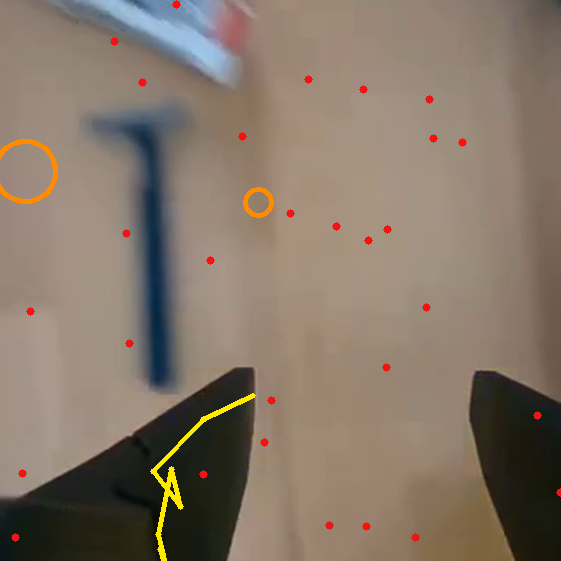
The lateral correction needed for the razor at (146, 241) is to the left.
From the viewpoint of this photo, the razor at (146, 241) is 232 millimeters away.
